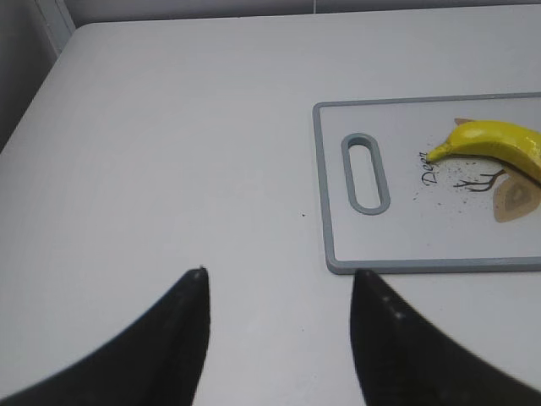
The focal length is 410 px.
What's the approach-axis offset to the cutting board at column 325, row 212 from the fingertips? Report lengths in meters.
0.271 m
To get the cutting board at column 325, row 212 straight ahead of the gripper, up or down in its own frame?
down
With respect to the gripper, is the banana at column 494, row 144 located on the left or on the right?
right
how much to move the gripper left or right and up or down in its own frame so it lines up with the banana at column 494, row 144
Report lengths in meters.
right by 0.216 m and down by 0.030 m
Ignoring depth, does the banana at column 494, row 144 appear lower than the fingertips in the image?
no
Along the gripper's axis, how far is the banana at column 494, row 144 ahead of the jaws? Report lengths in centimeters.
30.5 cm
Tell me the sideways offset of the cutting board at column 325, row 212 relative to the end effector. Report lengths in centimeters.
right by 4.8 cm
